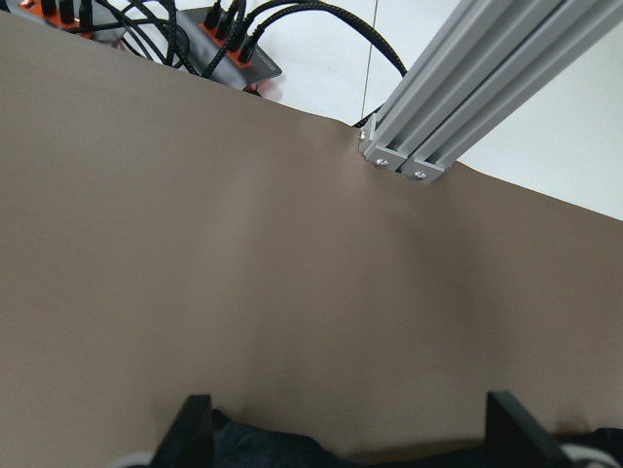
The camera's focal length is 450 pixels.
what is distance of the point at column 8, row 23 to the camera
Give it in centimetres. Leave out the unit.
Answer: 29.1
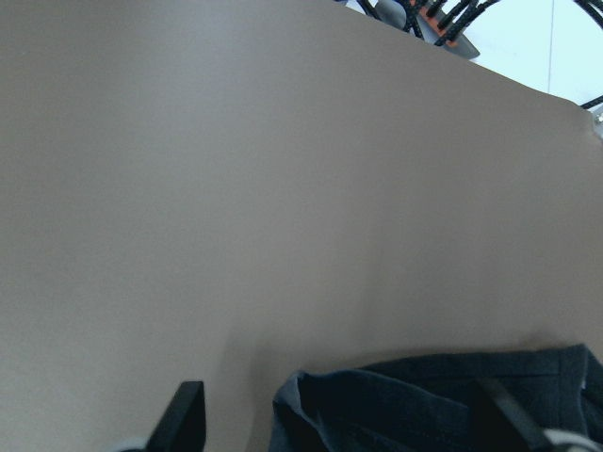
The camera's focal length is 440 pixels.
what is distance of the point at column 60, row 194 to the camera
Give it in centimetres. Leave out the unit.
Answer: 21.3
